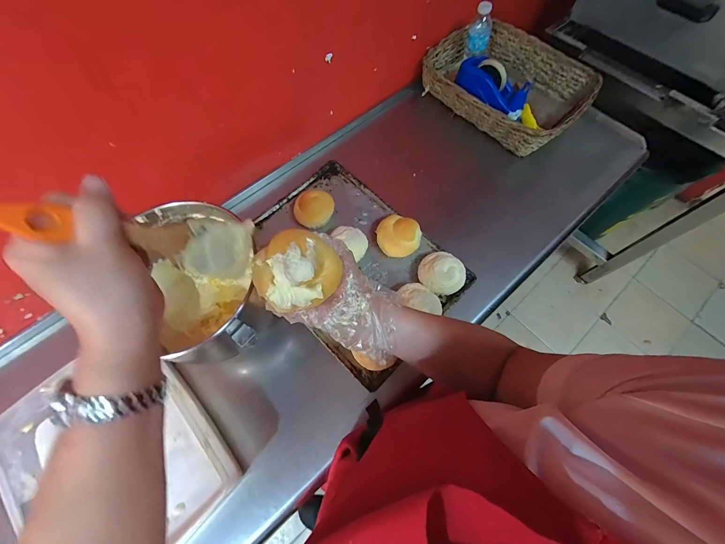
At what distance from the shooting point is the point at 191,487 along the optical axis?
0.508m

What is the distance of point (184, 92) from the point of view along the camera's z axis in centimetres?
54.8

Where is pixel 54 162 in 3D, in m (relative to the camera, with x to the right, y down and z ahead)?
(-0.463, -0.164, 0.462)

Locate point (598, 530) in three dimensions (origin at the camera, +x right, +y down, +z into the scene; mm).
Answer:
(117, 128, 153)

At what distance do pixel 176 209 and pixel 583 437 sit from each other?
22.66 inches

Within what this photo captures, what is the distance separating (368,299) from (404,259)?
324 millimetres

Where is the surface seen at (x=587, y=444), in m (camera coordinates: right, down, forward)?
(0.131, 0.101, 0.179)

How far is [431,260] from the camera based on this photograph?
24.68 inches

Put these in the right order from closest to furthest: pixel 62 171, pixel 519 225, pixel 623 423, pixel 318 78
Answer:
pixel 623 423
pixel 62 171
pixel 318 78
pixel 519 225

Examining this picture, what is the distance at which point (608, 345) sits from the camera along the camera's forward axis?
1381 mm

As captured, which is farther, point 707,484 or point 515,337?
point 515,337

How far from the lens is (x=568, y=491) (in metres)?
0.175

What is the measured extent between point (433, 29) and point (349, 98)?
30.3cm

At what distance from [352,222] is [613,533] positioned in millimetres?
640

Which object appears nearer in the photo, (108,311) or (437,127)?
(108,311)

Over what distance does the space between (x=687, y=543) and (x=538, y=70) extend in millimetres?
1105

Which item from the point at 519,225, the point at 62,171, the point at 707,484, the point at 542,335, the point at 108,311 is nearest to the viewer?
the point at 707,484

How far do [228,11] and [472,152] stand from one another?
666 millimetres

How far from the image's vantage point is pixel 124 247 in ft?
0.709

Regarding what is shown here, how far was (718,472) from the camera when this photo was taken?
143 mm

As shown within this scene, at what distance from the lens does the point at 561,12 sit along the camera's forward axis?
1006mm

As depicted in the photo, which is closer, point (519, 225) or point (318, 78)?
point (318, 78)

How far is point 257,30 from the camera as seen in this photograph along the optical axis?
0.550 meters
